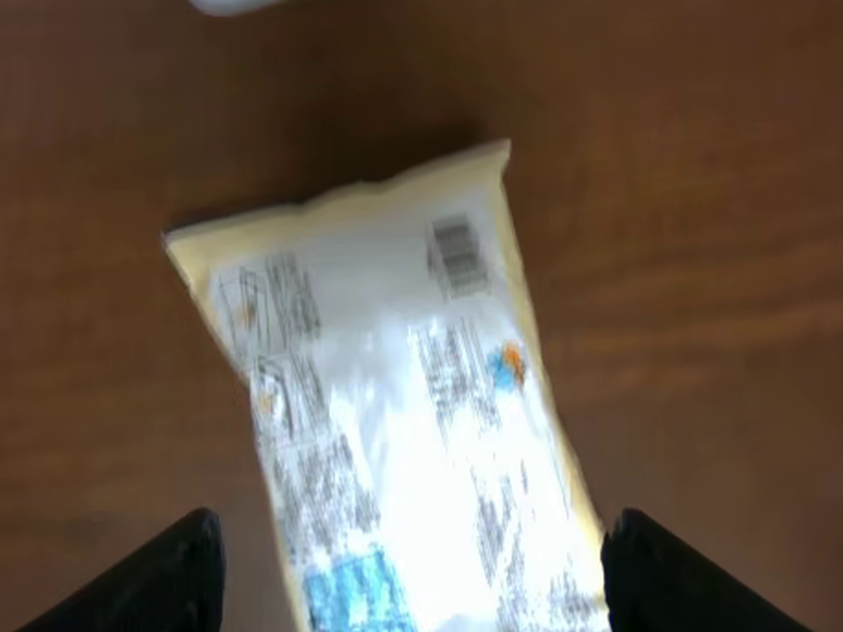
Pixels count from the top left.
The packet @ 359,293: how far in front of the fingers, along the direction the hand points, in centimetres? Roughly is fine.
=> 12cm
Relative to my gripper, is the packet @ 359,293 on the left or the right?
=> left
